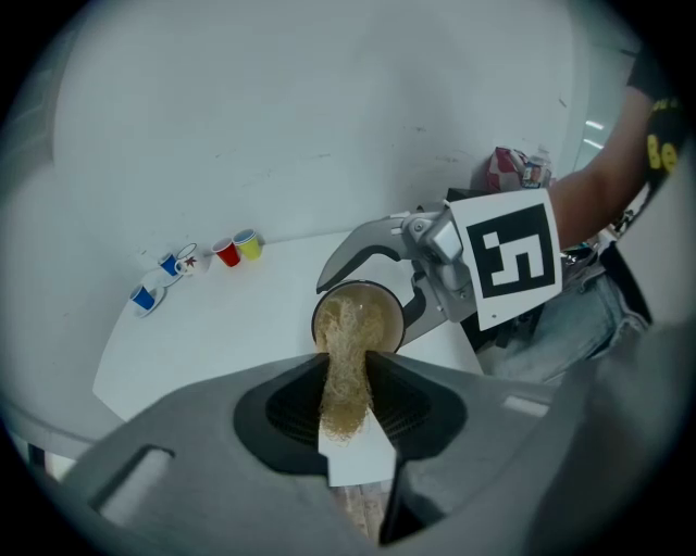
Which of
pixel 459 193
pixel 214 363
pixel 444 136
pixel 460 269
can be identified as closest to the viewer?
pixel 460 269

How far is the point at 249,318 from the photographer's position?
35.4cm

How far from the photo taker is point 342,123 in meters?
0.322

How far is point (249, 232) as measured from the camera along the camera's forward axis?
0.463m

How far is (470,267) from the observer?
92 millimetres

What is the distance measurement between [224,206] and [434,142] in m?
0.666

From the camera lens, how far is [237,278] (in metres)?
0.442

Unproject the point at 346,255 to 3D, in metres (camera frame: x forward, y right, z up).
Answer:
(0.148, 0.000, 0.018)

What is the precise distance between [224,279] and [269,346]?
0.950ft

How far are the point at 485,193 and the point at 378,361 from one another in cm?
66.6

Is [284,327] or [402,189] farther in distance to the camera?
[402,189]

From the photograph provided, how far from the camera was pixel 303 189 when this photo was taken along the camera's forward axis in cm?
43.8

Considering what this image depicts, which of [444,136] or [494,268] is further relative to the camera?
[444,136]

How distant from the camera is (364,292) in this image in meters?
0.126

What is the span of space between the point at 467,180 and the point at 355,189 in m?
0.398

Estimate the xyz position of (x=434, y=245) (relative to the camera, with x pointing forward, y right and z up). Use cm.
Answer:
(9.8, 5.7, 2.0)

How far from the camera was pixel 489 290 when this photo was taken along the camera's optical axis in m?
0.087
